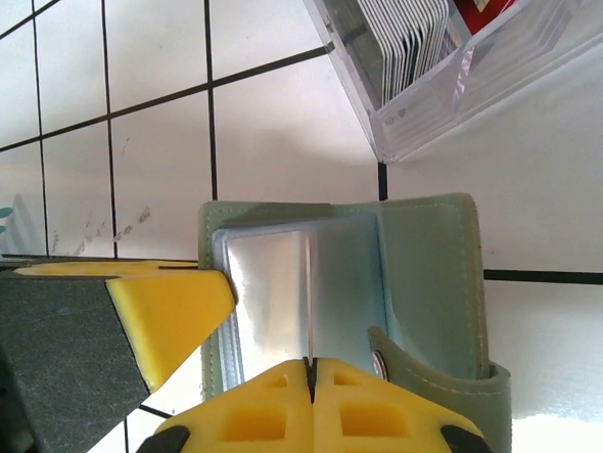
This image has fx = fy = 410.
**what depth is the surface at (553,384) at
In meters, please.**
0.138

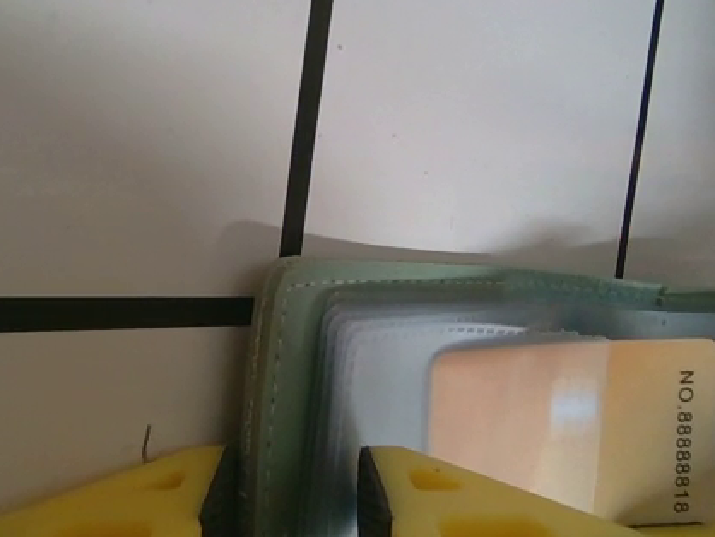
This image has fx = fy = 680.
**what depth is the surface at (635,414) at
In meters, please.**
0.125

